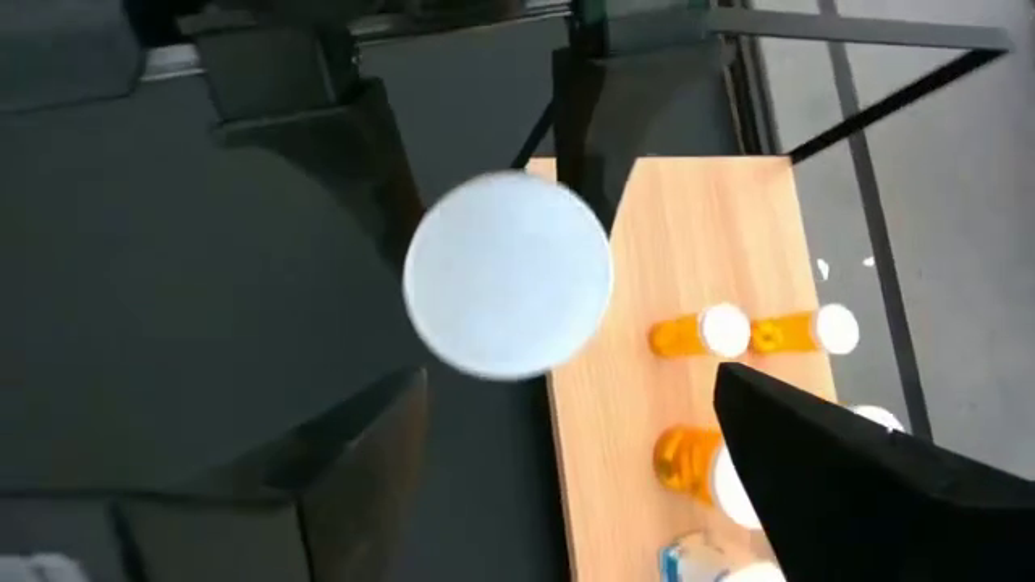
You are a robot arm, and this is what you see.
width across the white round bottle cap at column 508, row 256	43 mm
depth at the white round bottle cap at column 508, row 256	109 mm
